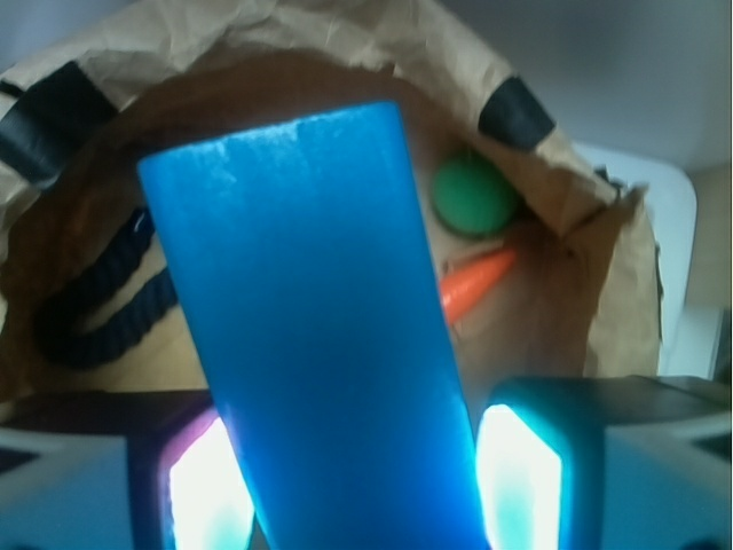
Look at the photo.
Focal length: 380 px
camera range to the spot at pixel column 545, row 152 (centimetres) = 9.7
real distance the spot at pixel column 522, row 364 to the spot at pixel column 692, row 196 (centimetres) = 15.1
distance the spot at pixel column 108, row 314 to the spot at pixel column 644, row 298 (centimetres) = 23.2
